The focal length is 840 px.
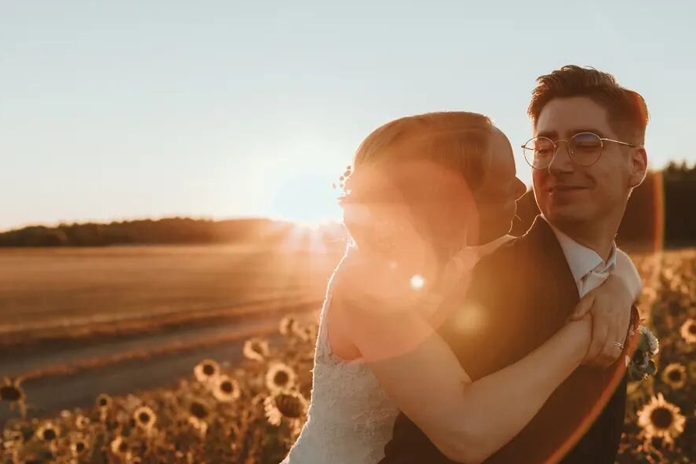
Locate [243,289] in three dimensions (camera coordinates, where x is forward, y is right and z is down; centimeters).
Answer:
(3350, -417, 229)

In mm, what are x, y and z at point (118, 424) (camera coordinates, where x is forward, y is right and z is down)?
(6121, -1659, 1397)

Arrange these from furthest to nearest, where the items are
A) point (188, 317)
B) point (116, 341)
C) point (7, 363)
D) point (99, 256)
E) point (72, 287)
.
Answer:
1. point (99, 256)
2. point (72, 287)
3. point (188, 317)
4. point (116, 341)
5. point (7, 363)

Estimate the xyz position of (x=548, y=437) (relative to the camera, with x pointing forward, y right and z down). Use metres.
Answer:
(2.24, 0.53, 0.55)

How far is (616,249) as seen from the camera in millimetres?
2971

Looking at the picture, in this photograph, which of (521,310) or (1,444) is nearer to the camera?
(521,310)

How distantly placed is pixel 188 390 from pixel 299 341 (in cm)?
239

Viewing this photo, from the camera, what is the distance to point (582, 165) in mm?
2607

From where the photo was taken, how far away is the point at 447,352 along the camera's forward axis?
204cm

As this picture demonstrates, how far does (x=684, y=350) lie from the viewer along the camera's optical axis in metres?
7.83

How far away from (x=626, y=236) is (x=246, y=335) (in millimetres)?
52045

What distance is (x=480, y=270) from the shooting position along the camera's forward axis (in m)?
2.31

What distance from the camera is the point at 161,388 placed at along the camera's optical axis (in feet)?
37.8

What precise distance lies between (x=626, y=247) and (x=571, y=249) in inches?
2191

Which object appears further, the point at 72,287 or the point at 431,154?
the point at 72,287

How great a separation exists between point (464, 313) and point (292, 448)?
86 centimetres

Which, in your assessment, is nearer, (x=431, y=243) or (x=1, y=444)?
(x=431, y=243)

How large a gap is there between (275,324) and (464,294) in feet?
59.8

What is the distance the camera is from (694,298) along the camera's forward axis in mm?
11252

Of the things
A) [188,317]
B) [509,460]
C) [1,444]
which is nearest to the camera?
[509,460]

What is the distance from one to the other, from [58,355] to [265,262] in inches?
1535

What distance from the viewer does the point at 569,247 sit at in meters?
2.58

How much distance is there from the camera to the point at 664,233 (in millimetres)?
68972
